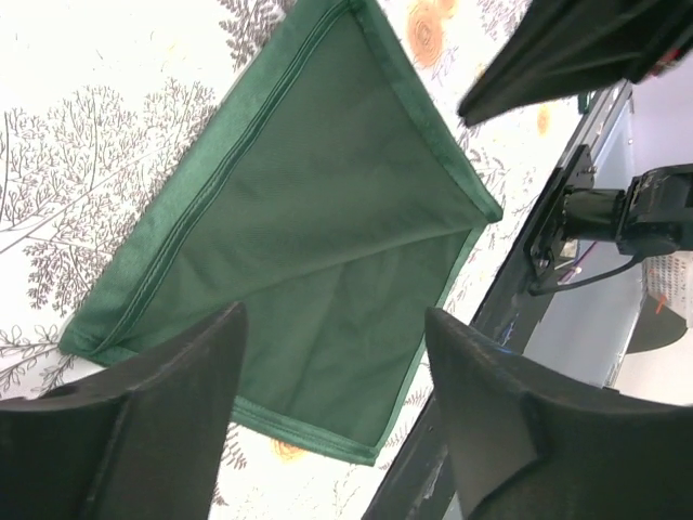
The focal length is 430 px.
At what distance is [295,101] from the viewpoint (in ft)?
0.766

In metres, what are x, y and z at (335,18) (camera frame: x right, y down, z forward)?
(-0.002, -0.139, 0.239)

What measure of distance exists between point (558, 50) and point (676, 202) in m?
0.323

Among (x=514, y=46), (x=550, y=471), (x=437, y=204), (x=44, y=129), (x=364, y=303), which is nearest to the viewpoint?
(x=550, y=471)

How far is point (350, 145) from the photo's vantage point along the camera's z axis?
26.3cm

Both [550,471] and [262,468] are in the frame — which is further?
[262,468]

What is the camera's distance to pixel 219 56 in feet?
0.662

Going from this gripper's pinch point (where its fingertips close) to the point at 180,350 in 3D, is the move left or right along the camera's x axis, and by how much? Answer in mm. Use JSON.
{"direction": "left", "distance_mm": 35}

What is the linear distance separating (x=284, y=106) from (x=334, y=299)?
119 mm

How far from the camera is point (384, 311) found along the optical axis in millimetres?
311

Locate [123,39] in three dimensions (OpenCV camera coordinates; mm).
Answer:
(-88, -93, 173)

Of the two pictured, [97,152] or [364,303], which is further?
[364,303]

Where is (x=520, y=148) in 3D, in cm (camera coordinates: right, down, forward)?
(18.4, -11.6, 42.6)

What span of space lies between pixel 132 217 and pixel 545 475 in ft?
0.590

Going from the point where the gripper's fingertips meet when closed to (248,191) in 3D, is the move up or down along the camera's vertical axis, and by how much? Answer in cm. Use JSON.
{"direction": "up", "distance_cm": 5.6}

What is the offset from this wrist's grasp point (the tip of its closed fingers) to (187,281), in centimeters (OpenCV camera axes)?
(-7.1, -1.0, 5.4)

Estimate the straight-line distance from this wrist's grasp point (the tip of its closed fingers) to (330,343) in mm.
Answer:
132

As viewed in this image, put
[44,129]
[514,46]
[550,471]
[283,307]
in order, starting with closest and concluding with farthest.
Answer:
[550,471] → [44,129] → [514,46] → [283,307]

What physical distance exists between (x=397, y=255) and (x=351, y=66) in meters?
0.131

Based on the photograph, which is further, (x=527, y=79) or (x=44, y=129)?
(x=527, y=79)

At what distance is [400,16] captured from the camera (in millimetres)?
283

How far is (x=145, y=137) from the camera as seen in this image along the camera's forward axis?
0.184m

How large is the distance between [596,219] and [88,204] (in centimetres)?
49.6

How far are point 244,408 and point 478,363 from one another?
0.176 m

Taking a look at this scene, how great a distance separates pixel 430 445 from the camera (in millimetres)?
383

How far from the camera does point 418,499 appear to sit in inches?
15.01

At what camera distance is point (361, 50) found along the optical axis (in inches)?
10.13
